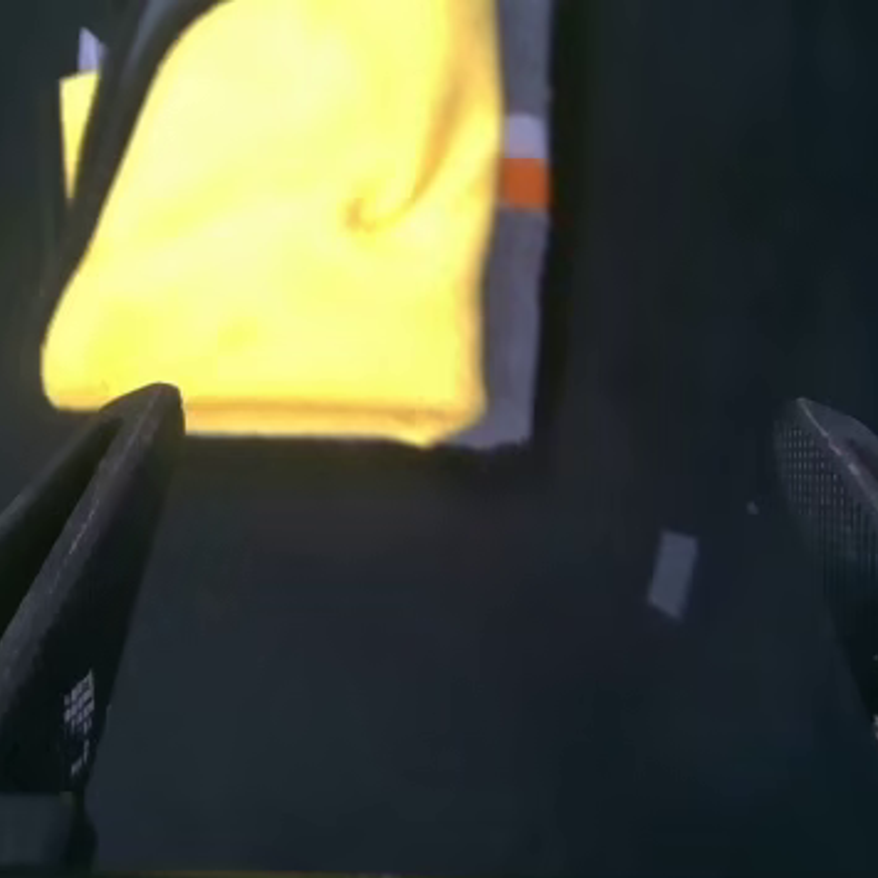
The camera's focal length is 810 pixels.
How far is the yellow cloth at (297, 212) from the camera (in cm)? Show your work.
True size ≈ 12.0 cm
Edge pixels: (108, 202), (488, 224)
Size in pixels = √((488 − 108)² + (224 − 202)²) = 381 px
Distance = focal length × true size ÷ size in pixels = 810 × 12.0 ÷ 381 = 25.5 cm
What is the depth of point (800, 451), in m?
0.11
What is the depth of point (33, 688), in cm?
7.6
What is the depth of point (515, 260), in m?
0.29
